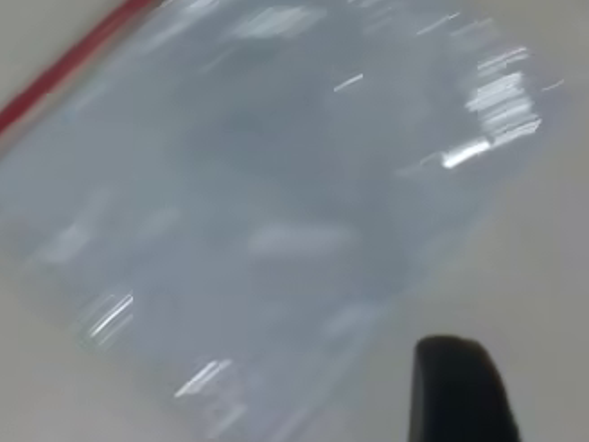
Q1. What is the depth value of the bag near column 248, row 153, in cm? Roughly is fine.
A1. Roughly 61 centimetres

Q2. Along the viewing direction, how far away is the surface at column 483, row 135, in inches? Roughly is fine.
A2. Roughly 26 inches

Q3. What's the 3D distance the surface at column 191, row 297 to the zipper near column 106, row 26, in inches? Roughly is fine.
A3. Roughly 6 inches

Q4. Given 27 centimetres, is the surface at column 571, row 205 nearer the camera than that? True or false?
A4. False

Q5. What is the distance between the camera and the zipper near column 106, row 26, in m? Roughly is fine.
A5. Roughly 0.60 metres

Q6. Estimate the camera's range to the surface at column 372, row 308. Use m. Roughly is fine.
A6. Roughly 0.61 metres

